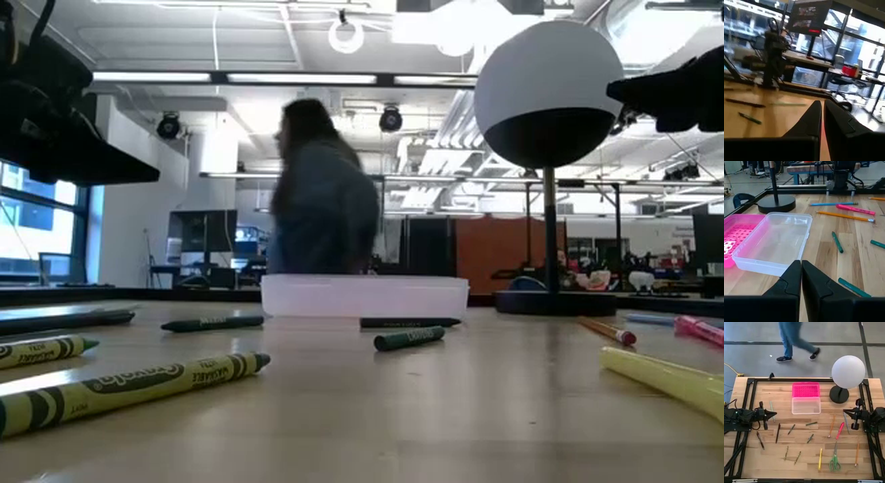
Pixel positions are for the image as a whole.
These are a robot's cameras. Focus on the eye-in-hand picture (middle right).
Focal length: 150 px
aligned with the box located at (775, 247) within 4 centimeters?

no

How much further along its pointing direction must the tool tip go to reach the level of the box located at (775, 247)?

~231 millimeters

